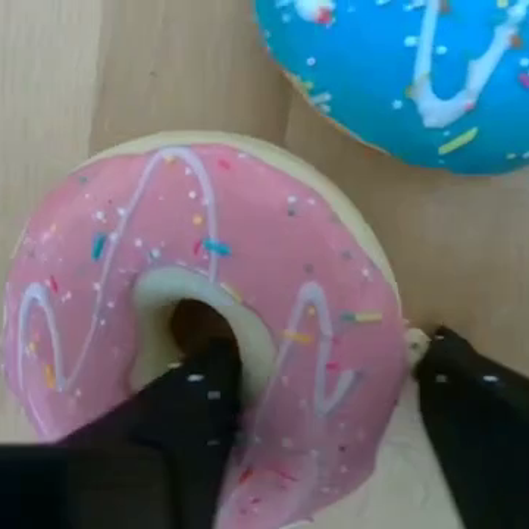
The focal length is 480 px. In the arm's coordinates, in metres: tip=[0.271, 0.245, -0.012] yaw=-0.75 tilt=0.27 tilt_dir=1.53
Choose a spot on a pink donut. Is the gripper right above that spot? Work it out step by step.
Pink donut: pixel (196, 215)
Where the gripper would land: (327, 346)
Offset right in the image ≈ -0.019 m
Offset up in the image ≈ 0.032 m
Image right, in the arm's axes = (cos(yaw), sin(yaw)) = (cos(-0.75), sin(-0.75)) = (0.732, -0.682)
Image up, in the arm's axes = (-sin(yaw), cos(yaw)) = (0.682, 0.732)
Move = offset right * image right + offset up * image up = -0.019 * (0.732, -0.682) + 0.032 * (0.682, 0.732) = (0.008, 0.036) m
Target = tip + move = (0.271, 0.245) + (0.008, 0.036) = (0.279, 0.281) m
Length of the move = sqrt(0.008^2 + 0.036^2) = 0.037 m
Lined up (within 0.02 m)? 0.037 >= 0.02, so no
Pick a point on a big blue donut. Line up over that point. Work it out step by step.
Big blue donut: pixel (444, 88)
Where the gripper would land: (327, 346)
Offset right in the image ≈ 0.019 m
Offset up in the image ≈ 0.049 m
Image right, in the arm's axes = (cos(yaw), sin(yaw)) = (cos(-0.75), sin(-0.75)) = (0.732, -0.682)
Image up, in the arm's axes = (-sin(yaw), cos(yaw)) = (0.682, 0.732)
Move = offset right * image right + offset up * image up = 0.019 * (0.732, -0.682) + 0.049 * (0.682, 0.732) = (0.047, 0.023) m
Target = tip + move = (0.271, 0.245) + (0.047, 0.023) = (0.318, 0.268) m
Length of the move = sqrt(0.047^2 + 0.023^2) = 0.052 m
Lined up to begin with (within 0.02 m)? 0.052 >= 0.02, so no
